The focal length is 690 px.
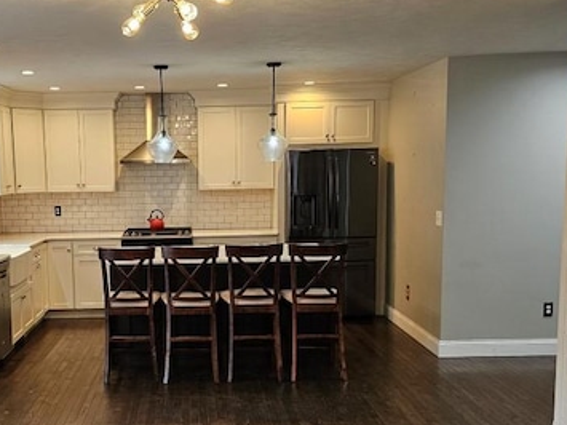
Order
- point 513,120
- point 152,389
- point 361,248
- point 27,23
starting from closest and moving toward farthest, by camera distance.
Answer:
point 27,23 → point 152,389 → point 513,120 → point 361,248

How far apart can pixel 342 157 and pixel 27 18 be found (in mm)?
3983

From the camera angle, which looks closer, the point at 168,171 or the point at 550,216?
the point at 550,216

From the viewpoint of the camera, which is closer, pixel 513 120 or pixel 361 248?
pixel 513 120

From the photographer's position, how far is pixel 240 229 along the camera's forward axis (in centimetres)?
765

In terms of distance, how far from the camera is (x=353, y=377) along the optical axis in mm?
5134

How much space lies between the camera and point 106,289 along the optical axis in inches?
192

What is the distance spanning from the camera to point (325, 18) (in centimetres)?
406

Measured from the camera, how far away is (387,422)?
13.8 ft

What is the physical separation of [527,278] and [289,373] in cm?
210

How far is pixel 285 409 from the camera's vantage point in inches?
173

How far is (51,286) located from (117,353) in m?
1.82

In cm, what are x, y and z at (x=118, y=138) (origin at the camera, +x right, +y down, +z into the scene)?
(-181, -82, 747)

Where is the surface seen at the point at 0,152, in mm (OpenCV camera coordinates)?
(-2782, -599, 6558)

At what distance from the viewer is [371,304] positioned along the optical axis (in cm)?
723

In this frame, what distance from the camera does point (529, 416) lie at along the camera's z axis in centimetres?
440

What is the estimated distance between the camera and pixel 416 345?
6.11m

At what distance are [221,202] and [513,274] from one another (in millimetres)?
3205

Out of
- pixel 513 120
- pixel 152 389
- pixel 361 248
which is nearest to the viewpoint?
pixel 152 389

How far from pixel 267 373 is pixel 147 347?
3.46 ft

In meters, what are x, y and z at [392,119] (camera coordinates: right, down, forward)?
(1.07, -0.93, 7.24)

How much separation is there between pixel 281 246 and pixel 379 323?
93.7 inches

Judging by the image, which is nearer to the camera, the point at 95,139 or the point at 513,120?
the point at 513,120
